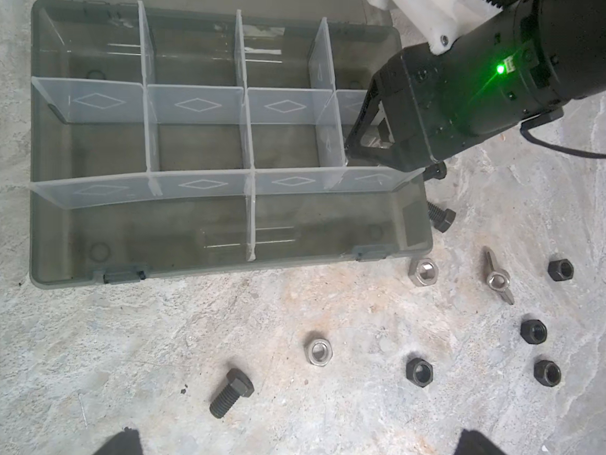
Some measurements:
Prompt: Which way in the image should the black hex nut at 562,269 be dragged so it ends up nearer the silver nut at 422,273, right or left?
Response: left

Prompt: If the photo were cut vertically halfway between the silver nut at 422,273 and the black hex nut at 562,269, would the silver nut at 422,273 be on the left or right piece?
Response: left

Prompt: If the image is read out row by row starting from the top, is the black hex nut at 562,269 reached before the black bolt at 237,389?
Response: yes

